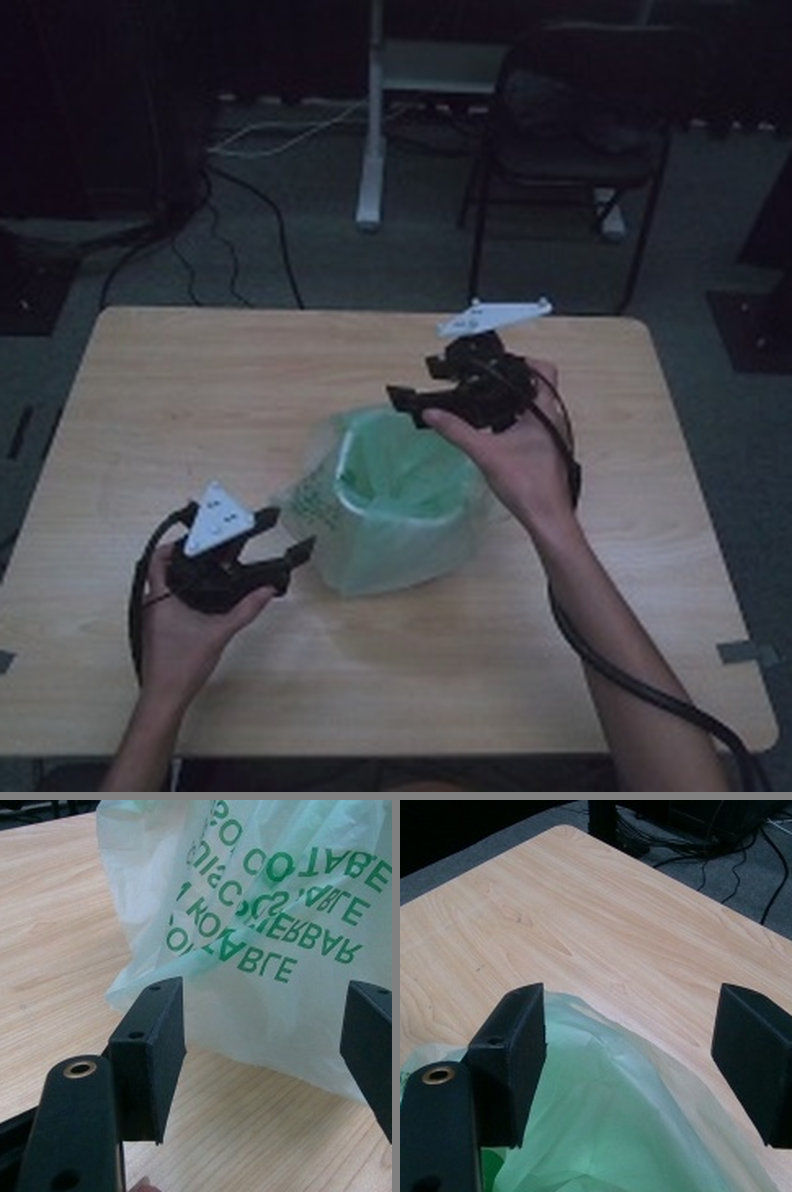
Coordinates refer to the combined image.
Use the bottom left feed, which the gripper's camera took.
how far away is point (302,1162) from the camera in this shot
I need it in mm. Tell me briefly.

Point (302,1162) has a depth from the camera of 172 mm.

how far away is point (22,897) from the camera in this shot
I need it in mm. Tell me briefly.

Point (22,897) has a depth from the camera of 326 mm.

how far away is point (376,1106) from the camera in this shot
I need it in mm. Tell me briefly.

Point (376,1106) has a depth from the camera of 86 mm.

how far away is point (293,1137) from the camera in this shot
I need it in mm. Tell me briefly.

Point (293,1137) has a depth from the camera of 180 mm.

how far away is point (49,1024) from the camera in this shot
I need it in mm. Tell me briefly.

Point (49,1024) has a depth from the camera of 231 mm.

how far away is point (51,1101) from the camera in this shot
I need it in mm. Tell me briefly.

Point (51,1101) has a depth from the camera of 64 mm.

